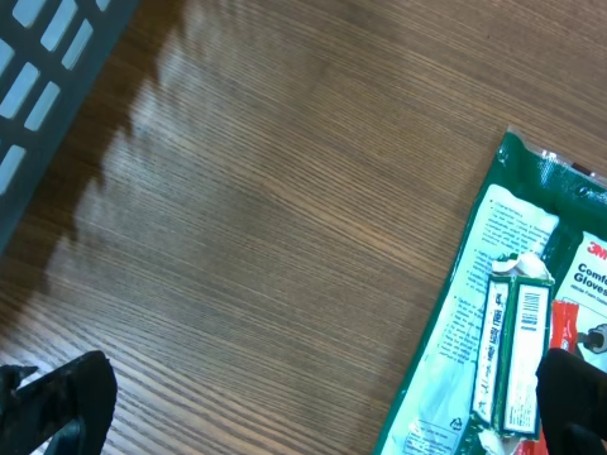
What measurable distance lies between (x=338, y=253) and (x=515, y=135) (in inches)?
5.84

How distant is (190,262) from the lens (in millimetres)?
265

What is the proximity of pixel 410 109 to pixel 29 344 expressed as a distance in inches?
11.23

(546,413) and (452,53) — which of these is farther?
(452,53)

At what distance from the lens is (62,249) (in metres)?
0.264

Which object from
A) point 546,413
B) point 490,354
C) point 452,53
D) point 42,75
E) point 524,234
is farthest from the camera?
point 452,53

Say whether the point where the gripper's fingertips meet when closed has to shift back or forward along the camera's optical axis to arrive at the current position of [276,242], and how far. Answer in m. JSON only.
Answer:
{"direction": "forward", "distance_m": 0.173}

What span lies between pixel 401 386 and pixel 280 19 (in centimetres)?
25.8

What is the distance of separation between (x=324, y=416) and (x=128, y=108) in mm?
235

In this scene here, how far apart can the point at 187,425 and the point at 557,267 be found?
0.257m

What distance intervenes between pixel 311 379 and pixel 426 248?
0.374 ft

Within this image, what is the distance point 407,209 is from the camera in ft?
0.895

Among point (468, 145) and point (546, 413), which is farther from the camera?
point (468, 145)

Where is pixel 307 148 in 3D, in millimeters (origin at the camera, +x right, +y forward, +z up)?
(3, 274, 53)

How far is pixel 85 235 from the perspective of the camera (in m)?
0.265

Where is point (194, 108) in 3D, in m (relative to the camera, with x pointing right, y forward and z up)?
(-0.071, 0.274, 0.078)

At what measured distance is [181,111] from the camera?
27.3 centimetres

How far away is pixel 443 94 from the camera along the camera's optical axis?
0.281m

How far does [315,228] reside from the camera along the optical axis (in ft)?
0.884

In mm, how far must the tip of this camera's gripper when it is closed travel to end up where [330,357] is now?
176

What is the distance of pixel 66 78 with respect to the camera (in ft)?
0.787

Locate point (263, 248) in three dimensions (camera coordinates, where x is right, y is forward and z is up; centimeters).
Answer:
(-2.5, 26.7, -1.3)

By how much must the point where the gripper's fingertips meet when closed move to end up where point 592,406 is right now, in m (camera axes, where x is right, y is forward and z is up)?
(0.046, -0.027, 0.002)

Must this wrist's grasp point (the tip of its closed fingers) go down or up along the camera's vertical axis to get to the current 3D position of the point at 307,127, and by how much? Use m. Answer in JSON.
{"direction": "up", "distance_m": 0.101}

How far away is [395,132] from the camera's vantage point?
0.909 feet

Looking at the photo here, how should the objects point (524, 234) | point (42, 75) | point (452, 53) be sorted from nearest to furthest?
1. point (42, 75)
2. point (524, 234)
3. point (452, 53)

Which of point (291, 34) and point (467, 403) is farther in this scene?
point (291, 34)
